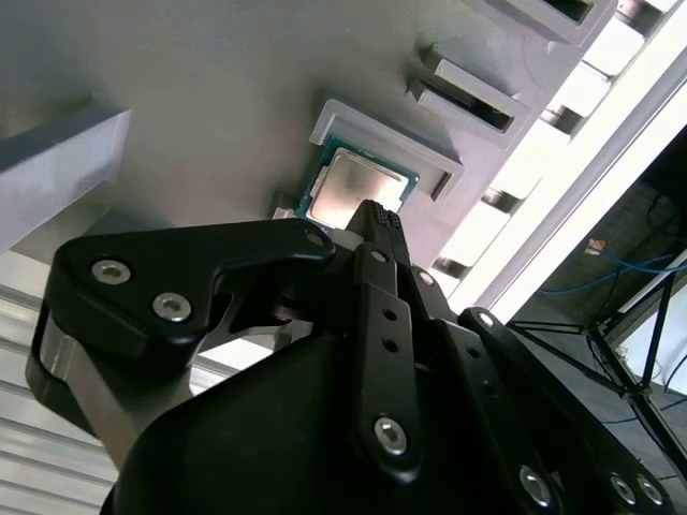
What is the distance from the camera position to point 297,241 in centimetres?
11.0

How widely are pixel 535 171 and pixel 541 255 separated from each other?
0.044 metres

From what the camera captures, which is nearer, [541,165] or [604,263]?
[541,165]

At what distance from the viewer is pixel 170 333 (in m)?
0.069

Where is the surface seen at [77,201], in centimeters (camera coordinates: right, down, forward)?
(-11.7, -2.4, 18.6)

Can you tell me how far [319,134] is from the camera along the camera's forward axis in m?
0.154

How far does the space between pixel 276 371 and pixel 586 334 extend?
1282 millimetres

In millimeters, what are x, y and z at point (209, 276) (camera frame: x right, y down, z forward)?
(-27, 4, 85)

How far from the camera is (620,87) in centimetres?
16.0

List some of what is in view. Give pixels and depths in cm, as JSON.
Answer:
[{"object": "cpu", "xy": [360, 186], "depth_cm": 16.2}]

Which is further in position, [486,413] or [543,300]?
[543,300]

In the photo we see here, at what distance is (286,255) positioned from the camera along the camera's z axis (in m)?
0.103

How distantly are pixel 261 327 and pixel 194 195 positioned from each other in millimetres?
95

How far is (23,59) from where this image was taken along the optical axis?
0.512 feet

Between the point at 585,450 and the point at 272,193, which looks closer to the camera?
the point at 585,450

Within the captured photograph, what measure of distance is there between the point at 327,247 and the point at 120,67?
11.2 centimetres

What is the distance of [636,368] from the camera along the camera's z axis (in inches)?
47.42

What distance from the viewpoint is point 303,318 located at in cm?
10.9
